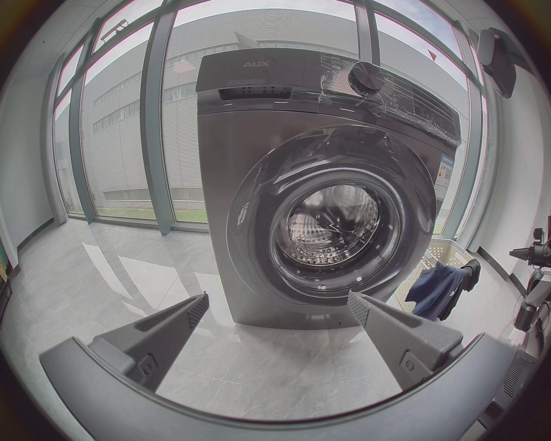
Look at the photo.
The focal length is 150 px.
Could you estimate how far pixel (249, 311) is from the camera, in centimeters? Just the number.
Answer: 47.9
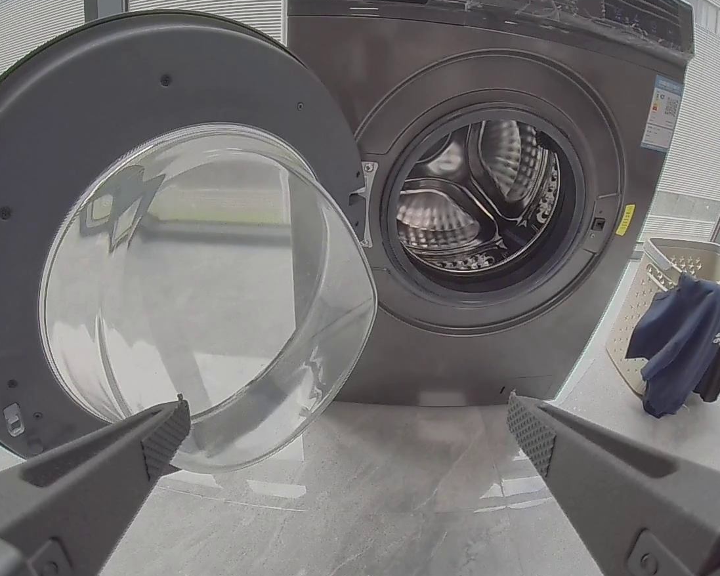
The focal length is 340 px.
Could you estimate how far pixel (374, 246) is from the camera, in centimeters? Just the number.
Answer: 51.1
